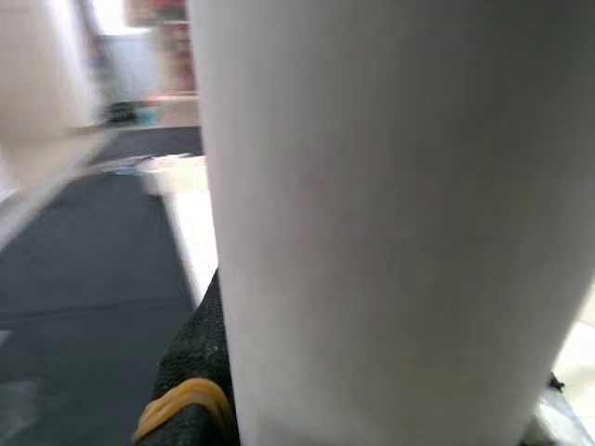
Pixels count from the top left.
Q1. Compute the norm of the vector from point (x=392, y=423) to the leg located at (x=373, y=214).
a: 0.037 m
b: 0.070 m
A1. a

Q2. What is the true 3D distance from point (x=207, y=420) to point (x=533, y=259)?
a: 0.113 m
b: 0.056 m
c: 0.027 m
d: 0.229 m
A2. b

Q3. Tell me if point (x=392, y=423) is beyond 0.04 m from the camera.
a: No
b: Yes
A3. b

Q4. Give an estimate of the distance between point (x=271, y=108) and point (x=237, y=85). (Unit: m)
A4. 0.006 m

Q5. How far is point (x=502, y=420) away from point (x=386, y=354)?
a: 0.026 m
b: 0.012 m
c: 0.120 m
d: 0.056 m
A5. a

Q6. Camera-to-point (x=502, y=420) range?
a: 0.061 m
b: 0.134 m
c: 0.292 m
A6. a

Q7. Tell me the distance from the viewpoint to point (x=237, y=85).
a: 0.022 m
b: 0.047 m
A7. b

